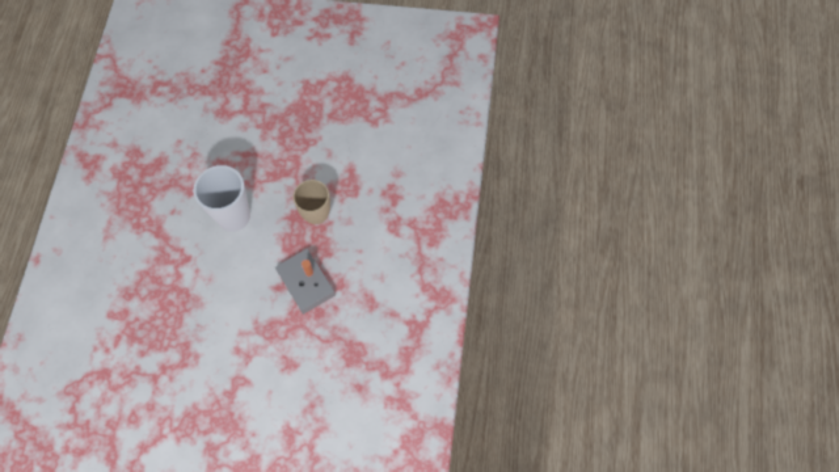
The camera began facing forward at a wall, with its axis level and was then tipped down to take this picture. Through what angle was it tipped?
67 degrees

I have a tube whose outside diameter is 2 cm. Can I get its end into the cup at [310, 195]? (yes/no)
yes

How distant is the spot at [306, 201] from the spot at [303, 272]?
11 cm

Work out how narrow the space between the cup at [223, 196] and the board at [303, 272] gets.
8 cm

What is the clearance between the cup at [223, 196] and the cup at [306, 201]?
6 cm

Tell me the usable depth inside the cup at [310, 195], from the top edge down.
5 cm

